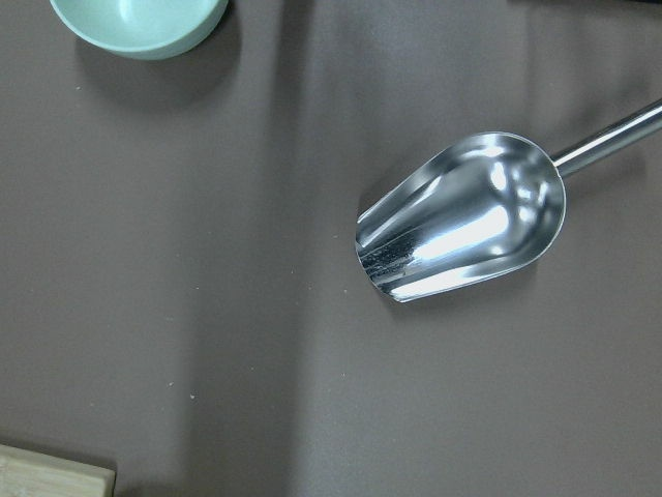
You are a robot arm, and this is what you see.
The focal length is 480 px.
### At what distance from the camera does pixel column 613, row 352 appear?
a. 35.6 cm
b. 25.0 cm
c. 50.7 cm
a

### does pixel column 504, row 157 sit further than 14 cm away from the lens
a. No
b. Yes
b

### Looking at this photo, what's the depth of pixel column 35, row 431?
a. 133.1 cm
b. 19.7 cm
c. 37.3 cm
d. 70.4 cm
c

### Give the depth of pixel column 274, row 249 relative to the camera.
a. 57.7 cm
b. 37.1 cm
b

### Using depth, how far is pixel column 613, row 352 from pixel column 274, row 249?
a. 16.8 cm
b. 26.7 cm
b

